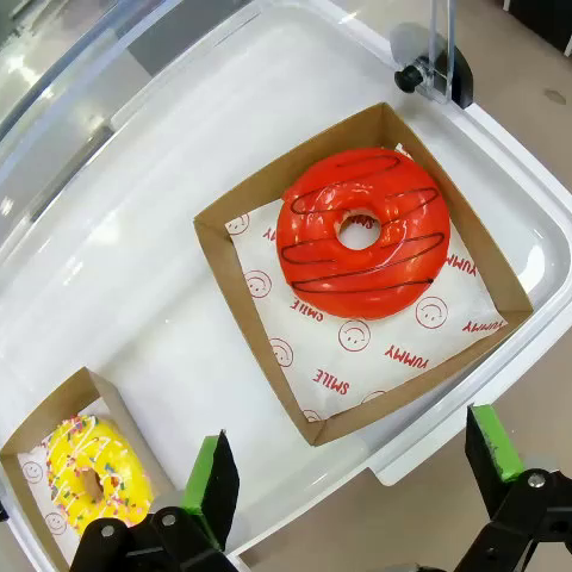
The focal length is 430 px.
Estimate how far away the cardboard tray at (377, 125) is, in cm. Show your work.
Actual size ≈ 15.0 cm
Opposite edges: (287, 154), (429, 390)
Size in pixels = √((429 − 287)² + (390 − 154)²) = 275 px
Distance from the camera = focal length × actual size / size in pixels = 430 × 15.0 / 275 = 23.5 cm
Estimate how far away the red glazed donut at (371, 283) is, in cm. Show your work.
Actual size ≈ 8.9 cm
Opposite edges: (277, 233), (449, 233)
Size in pixels = 449 − 277 = 172 px
Distance from the camera = focal length × actual size / size in pixels = 430 × 8.9 / 172 = 22.2 cm
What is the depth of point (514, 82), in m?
0.251
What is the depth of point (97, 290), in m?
0.272
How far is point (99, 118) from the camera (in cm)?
27.4
